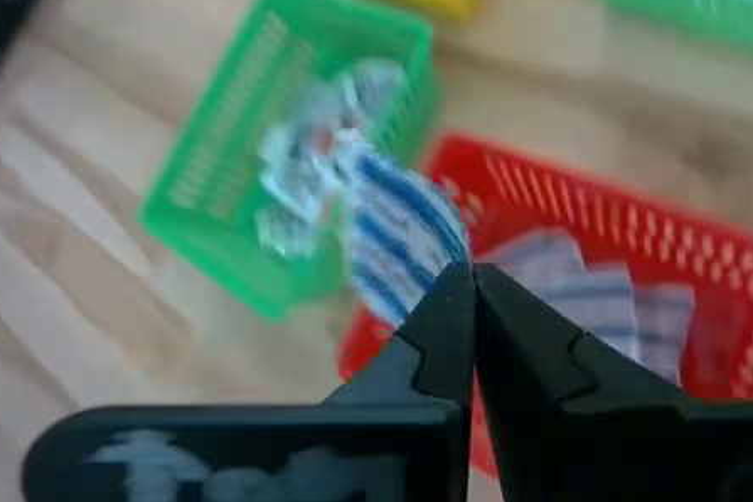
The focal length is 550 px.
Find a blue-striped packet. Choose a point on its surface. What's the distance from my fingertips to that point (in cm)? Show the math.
Where the fingertips would meet: pixel (483, 295), depth ≈ 10.9 cm
Blue-striped packet: pixel (662, 302), depth ≈ 23.2 cm
Ahead = object depth − fingertip depth = 23.2 − 10.9 = 12.3 cm
Right of the fingertips ≈ 8.8 cm
Down from the fingertips ≈ 2.4 cm
Distance = √(ahead² + right² + down²) = √(12.3² + 8.8² + 2.4²) = 15.3 cm
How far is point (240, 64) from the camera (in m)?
0.30
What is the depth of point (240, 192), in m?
0.33
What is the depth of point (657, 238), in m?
0.22
